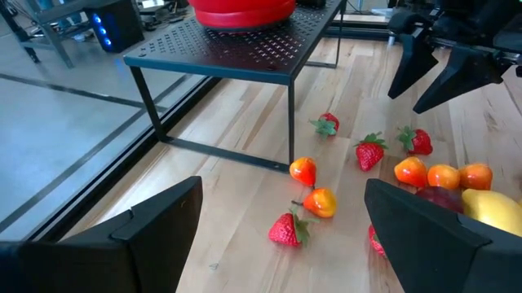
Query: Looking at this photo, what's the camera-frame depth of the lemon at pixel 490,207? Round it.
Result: It's about 24 cm away.
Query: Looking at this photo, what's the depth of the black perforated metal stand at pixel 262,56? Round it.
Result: It's about 29 cm away.
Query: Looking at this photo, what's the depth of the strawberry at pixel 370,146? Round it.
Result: It's about 33 cm away.
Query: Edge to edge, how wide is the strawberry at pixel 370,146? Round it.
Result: Probably around 4 cm.
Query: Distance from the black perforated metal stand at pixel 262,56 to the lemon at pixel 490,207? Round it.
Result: The distance is about 27 cm.
